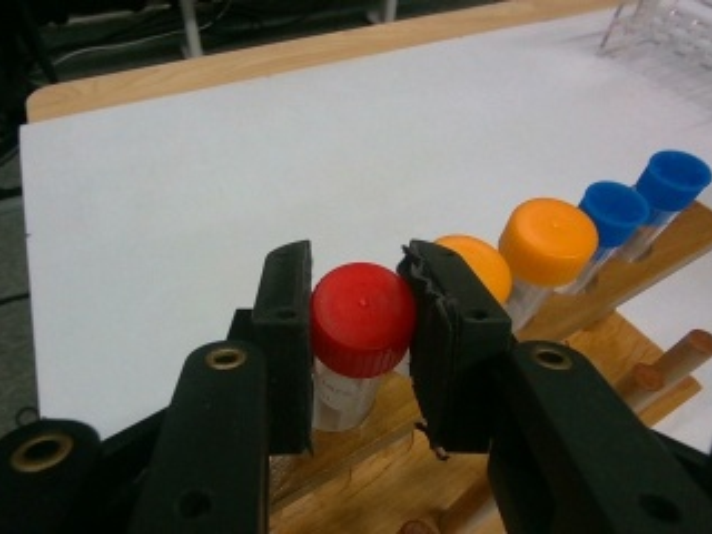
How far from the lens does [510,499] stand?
7.1 centimetres

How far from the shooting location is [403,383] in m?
0.128

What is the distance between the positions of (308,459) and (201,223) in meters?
0.213

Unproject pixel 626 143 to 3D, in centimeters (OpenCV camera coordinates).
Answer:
(20.0, -9.2, 37.7)

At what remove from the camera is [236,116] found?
36.8 cm

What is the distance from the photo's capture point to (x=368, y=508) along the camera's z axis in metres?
0.180

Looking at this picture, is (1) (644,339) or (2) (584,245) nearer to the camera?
(2) (584,245)

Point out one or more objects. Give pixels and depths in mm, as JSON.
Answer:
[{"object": "red-capped tube", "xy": [359, 321], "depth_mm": 89}]

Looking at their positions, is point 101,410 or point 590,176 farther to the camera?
point 590,176

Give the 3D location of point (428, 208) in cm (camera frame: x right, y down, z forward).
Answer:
(4.5, -3.8, 31.4)

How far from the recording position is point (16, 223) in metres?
1.133

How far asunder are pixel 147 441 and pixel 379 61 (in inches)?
17.05

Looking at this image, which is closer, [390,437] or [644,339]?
[390,437]

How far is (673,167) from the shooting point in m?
0.150

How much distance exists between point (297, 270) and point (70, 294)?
8.41 inches

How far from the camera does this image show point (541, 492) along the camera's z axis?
67mm

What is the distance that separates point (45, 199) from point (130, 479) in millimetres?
293

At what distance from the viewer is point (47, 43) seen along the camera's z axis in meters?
1.687
